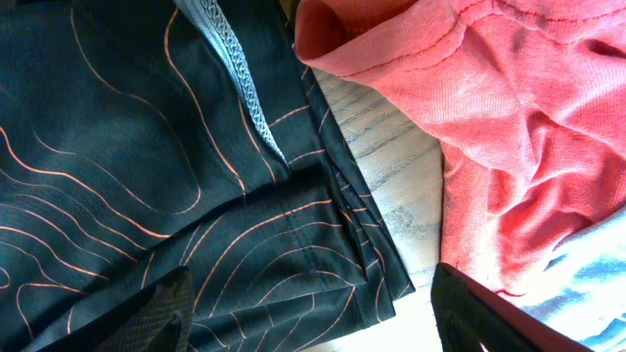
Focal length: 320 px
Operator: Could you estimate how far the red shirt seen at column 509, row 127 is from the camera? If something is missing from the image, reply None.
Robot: ~4.4 inches
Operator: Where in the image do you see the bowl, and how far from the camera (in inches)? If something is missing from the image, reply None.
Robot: None
